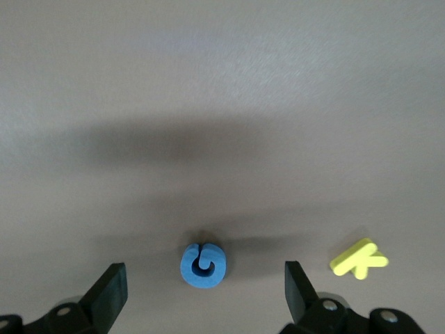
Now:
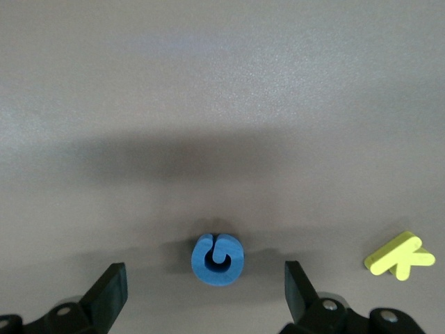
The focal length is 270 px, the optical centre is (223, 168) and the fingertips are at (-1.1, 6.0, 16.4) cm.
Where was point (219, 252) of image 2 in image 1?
[204, 260]
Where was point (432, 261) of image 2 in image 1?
[386, 262]
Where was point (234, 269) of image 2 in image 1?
[218, 274]
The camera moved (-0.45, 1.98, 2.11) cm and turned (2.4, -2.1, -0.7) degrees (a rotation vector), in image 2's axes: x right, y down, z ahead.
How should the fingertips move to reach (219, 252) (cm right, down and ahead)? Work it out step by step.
In image 1: (204, 260)
Lens distortion: small
Without the rotation = (204, 260) rotated by (-2.4, 2.1, 0.7) degrees = (213, 272)
Parallax in y = 272 - 252 = 20 px
Pixels from centre = 272 - 168 = 104 px
Depth = (focal length · move down - pixels from centre · move ahead) / parallax = (270 · 1.98 - 104 · 2.11) / 20 = (534.6 - 219.44) / 20 = 315.16 / 20 = 15.8 cm
Right of the camera = (x - centre x) · depth / focal length = (219 - 223) · 15.8 / 270 = -0.2 cm
Down from the camera = (y - centre y) · depth / focal length = (252 - 168) · 15.8 / 270 = 4.9 cm
From the fingertips = (right, down, depth) - fingertips = (-0.2, 4.9, 15.8) - (-1.1, 6.0, 16.4) = (0.9, -1.1, -0.6) cm
Would closing now pinch that exact spot? maybe
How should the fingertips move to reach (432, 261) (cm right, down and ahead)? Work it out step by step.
In image 1: (386, 262)
Lens distortion: small
Without the rotation = (386, 262) rotated by (-2.4, 2.1, 0.7) degrees = (401, 279)
Parallax in x = 401 - 432 = -31 px
Pixels from centre = 401 - 223 = 178 px
Depth = (focal length · move right - pixels from centre · move ahead) / parallax = (270 · (-0.45) - 178 · 2.11) / (-31) = (-121.5 - 375.58) / (-31) = -497.08 / (-31) = 16.0 cm
Right of the camera = (x - centre x) · depth / focal length = (432 - 223) · 16.0 / 270 = 12.4 cm
Down from the camera = (y - centre y) · depth / focal length = (261 - 168) · 16.0 / 270 = 5.5 cm
From the fingertips = (right, down, depth) - fingertips = (12.4, 5.5, 16.0) - (-1.1, 6.0, 16.4) = (13.5, -0.5, -0.4) cm
Would closing now pinch that exact spot? no
